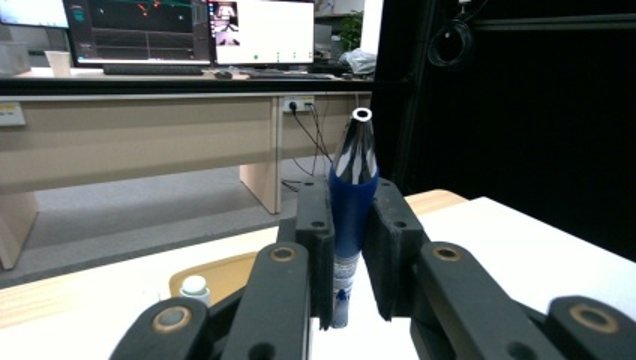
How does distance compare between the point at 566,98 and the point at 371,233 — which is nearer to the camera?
the point at 371,233

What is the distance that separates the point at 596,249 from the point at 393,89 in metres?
1.027

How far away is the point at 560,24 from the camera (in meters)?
0.971

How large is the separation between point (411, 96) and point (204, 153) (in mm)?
992

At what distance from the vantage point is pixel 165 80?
94.5 cm

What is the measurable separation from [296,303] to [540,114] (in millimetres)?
1280

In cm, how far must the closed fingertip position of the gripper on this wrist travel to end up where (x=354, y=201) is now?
2.5

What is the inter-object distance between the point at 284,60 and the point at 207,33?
455 mm

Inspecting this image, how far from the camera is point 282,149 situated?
5.762 feet

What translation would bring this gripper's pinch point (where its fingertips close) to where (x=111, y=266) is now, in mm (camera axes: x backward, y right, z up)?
(-305, -276, -104)

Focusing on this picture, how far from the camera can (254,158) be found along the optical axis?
170.7cm

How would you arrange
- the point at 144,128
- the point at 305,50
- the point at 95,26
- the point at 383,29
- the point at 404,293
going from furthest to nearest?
the point at 305,50, the point at 95,26, the point at 144,128, the point at 383,29, the point at 404,293

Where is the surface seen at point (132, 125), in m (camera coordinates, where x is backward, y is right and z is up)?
(-1.373, -0.783, 0.234)

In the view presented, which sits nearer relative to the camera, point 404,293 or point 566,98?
point 404,293

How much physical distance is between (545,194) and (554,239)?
71.8 centimetres

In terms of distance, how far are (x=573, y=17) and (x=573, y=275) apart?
0.903m

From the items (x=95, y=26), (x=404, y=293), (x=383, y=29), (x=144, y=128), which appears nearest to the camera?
(x=404, y=293)

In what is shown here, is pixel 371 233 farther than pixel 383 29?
No

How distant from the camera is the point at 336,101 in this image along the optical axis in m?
1.771

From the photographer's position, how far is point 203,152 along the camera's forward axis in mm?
1564

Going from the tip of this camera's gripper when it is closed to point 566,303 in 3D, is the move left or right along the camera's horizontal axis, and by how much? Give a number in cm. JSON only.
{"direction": "right", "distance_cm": 3.4}

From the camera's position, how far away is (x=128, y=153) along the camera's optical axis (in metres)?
1.409

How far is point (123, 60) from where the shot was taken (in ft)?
5.293

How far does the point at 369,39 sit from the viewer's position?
2.318 m

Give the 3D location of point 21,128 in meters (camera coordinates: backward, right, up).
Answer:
(-1.199, -1.098, 0.194)

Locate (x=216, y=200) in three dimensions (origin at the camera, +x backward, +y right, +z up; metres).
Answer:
(-2.019, -0.625, -0.123)

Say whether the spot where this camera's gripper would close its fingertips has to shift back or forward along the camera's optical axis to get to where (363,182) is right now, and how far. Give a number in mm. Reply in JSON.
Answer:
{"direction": "back", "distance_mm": 28}
